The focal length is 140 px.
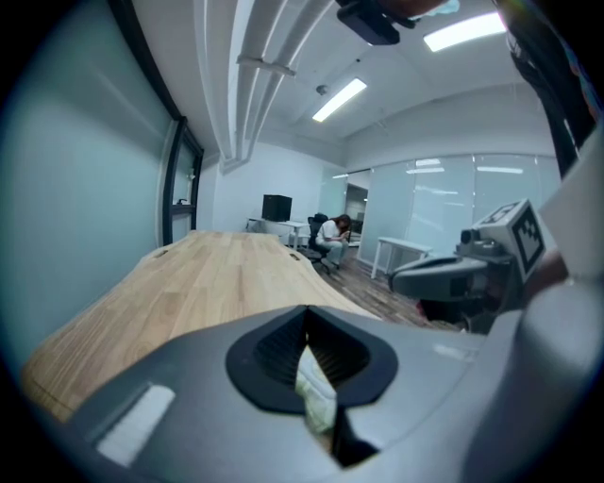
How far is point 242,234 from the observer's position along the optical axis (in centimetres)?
118.2

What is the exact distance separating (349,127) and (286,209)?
9.383 feet

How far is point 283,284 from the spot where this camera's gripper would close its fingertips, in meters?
0.380

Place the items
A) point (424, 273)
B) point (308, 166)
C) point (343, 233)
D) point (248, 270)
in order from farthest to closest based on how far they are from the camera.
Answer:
point (308, 166)
point (343, 233)
point (248, 270)
point (424, 273)

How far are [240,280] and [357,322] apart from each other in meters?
0.451

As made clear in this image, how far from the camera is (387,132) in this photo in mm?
2615

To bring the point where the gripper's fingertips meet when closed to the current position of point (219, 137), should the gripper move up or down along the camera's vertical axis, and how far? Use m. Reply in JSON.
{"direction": "up", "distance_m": 1.354}

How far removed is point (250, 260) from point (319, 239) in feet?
6.589

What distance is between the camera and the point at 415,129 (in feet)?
6.578

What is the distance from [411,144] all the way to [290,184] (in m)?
2.843

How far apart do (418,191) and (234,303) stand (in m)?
3.212

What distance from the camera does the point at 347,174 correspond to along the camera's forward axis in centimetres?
403.6

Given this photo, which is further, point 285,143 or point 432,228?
point 285,143

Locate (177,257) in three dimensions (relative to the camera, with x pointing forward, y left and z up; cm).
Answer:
(51.4, 55.9, -9.2)

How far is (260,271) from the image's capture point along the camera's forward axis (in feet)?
1.774

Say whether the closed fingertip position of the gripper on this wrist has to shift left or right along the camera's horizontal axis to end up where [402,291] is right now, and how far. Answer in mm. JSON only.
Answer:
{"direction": "right", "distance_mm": 95}

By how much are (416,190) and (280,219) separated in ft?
8.832

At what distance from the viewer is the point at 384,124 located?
2600 mm

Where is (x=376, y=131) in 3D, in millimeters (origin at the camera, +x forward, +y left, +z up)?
(2883, -1841, 2657)

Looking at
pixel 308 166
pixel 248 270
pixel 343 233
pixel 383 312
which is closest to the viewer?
pixel 248 270

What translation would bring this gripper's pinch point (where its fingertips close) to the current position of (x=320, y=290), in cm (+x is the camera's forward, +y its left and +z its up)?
(34.5, -5.0, -12.5)

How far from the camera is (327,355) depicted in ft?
0.260

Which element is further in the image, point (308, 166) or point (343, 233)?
point (308, 166)

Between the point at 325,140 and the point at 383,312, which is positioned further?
the point at 325,140

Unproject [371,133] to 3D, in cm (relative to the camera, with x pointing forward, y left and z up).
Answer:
(303.1, -178.0, 269.8)

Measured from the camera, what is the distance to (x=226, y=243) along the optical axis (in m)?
0.843

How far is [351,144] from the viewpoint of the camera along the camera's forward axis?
145.25 inches
